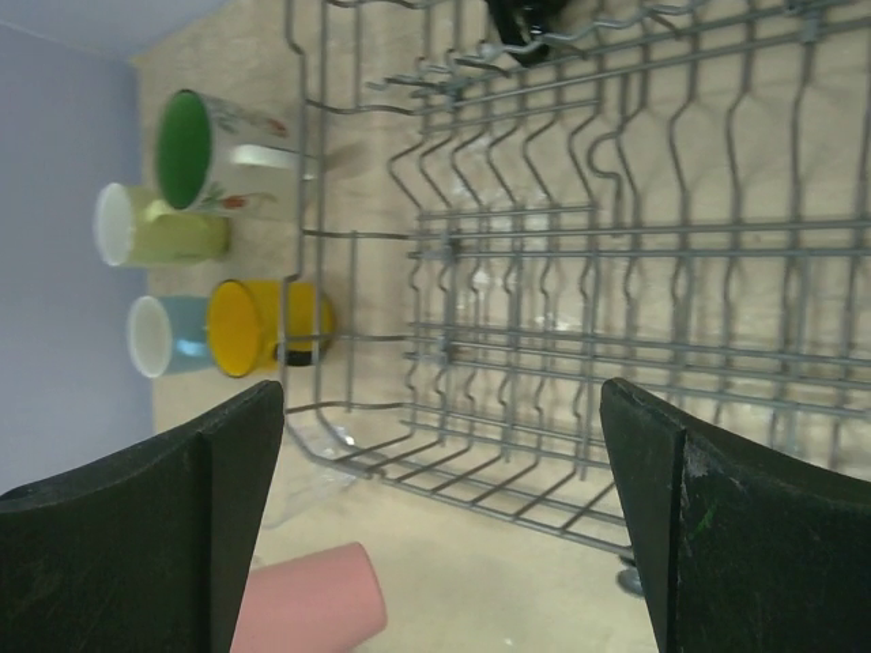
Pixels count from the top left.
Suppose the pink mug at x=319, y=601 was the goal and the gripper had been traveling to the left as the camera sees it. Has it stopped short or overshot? Stopped short
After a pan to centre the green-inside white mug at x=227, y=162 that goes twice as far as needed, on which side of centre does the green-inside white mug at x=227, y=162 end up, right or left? Right
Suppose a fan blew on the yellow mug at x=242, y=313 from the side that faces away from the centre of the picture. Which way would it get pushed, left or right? Right
